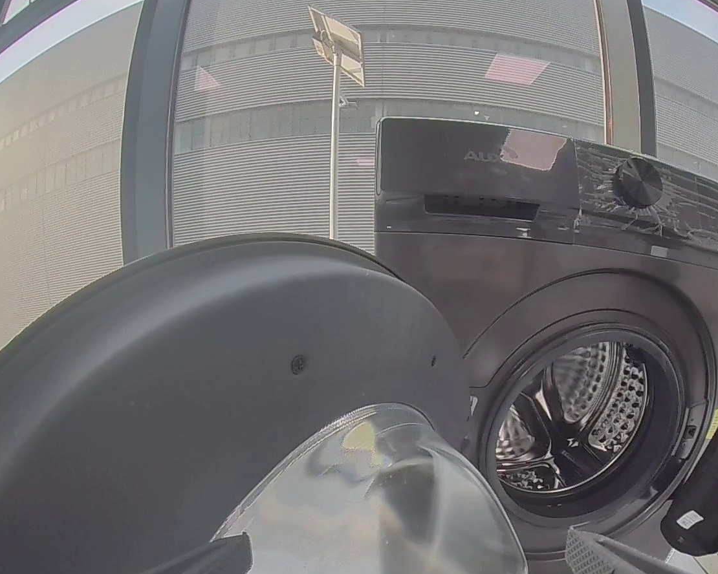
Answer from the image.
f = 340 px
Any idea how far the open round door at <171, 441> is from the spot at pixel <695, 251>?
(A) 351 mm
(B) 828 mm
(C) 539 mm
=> (C) 539 mm
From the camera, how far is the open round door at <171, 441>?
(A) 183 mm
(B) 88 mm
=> (B) 88 mm
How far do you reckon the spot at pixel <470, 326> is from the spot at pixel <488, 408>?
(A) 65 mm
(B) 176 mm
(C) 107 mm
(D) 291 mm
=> (C) 107 mm
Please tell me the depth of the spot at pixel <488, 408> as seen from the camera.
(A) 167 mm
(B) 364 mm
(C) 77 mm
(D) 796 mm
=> (B) 364 mm
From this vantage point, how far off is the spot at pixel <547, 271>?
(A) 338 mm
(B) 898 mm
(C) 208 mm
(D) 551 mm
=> (A) 338 mm
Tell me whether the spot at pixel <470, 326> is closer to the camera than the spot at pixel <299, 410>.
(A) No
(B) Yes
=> (A) No
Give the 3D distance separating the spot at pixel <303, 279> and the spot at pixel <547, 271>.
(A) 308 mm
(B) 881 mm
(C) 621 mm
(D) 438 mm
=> (A) 308 mm
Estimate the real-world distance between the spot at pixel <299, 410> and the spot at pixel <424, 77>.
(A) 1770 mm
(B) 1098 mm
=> (B) 1098 mm
